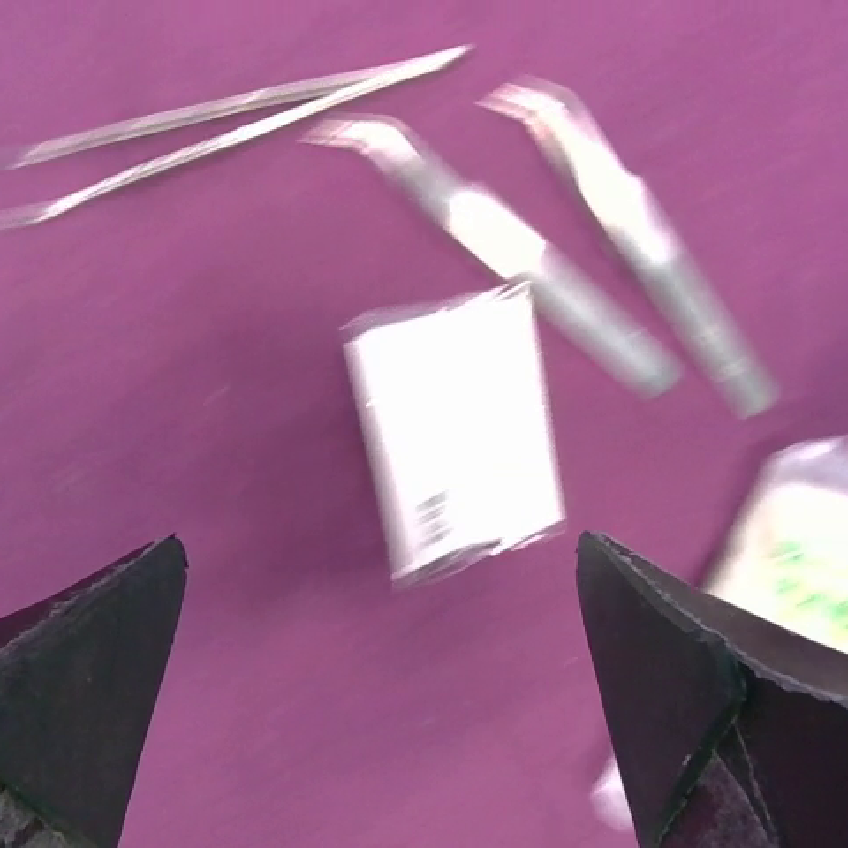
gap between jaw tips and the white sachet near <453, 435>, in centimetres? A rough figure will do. 5 centimetres.
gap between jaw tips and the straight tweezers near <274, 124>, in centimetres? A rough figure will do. 10 centimetres.
